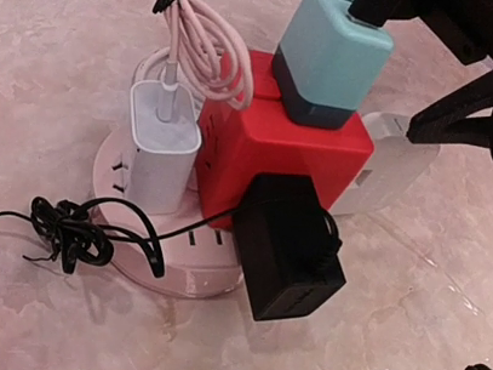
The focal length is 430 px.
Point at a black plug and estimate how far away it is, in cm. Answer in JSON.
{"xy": [291, 257], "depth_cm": 14.6}
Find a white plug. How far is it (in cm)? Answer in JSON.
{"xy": [164, 142], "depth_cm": 15.8}
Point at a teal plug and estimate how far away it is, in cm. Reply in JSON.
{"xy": [327, 51], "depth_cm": 14.2}
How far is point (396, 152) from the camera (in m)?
0.211
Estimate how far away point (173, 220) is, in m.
0.188
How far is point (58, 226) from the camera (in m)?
0.162
